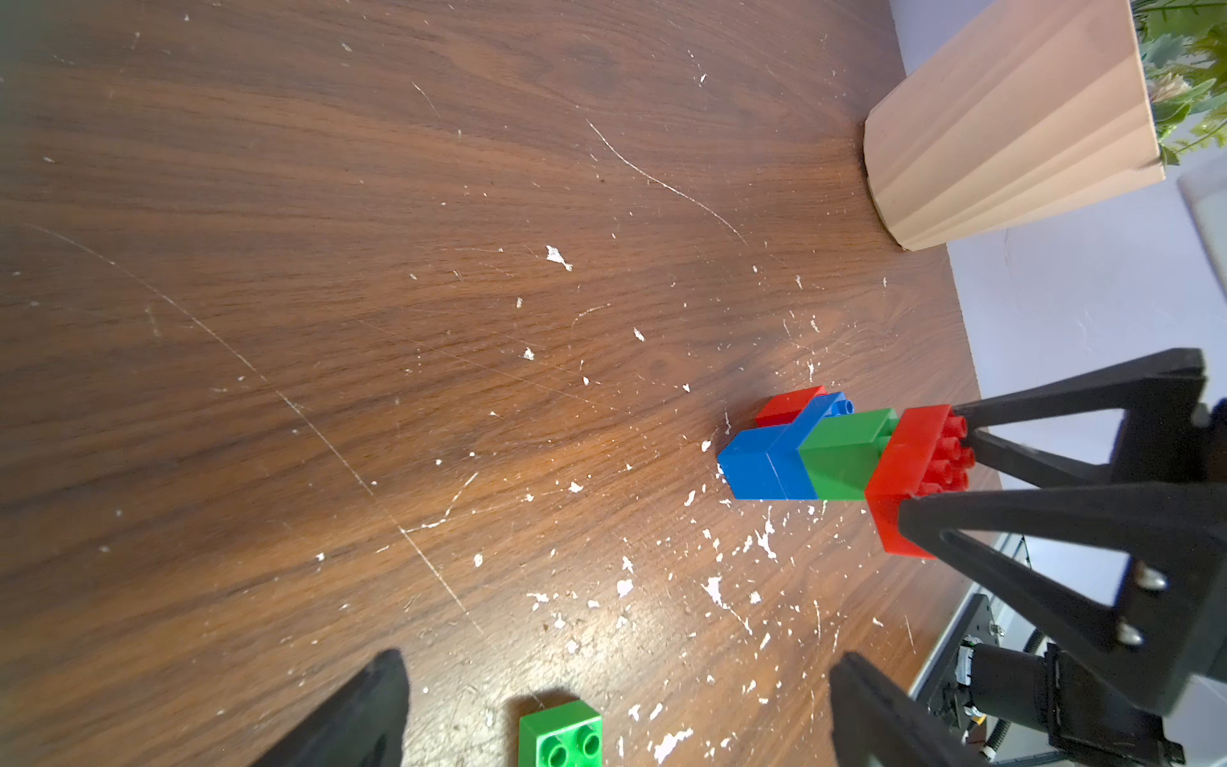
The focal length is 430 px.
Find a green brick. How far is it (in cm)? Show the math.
Location: (560, 733)
Endpoints: (519, 733), (602, 733)
Apparent span = 602 − 519 = 83 px
True span ≈ 3.5 cm
Depth = focal length × true span / apparent span = 430 × 3.5 / 83 = 18.1 cm
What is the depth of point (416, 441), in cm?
17.8
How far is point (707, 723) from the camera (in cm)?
24.8
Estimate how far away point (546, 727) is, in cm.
18.0
